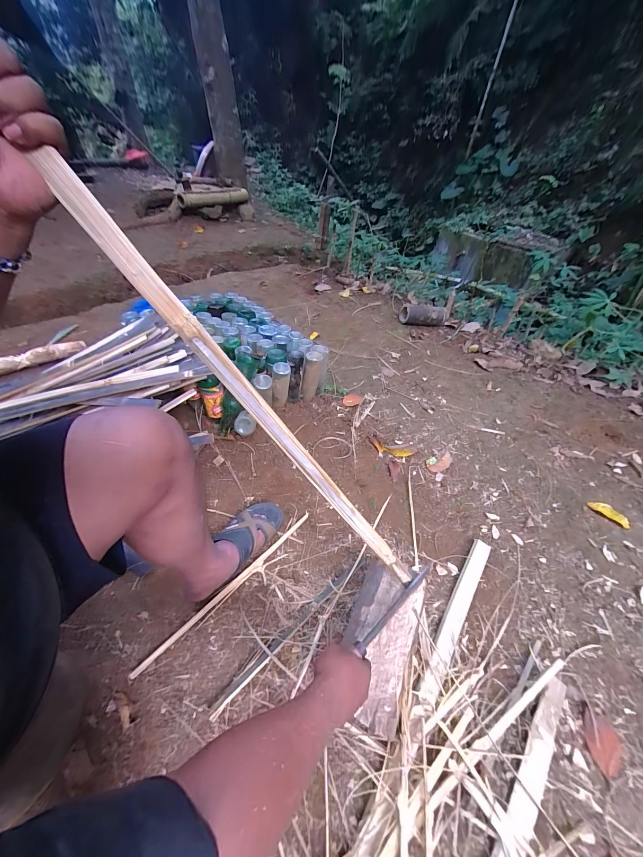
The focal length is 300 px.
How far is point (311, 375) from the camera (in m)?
1.065
